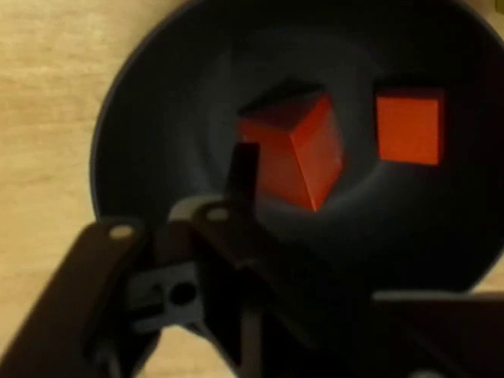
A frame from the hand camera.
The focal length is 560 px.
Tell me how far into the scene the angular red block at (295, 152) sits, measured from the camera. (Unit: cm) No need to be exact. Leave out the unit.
23
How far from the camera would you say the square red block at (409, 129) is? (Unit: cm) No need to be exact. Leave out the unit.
25
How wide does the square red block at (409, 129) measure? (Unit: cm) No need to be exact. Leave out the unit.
3
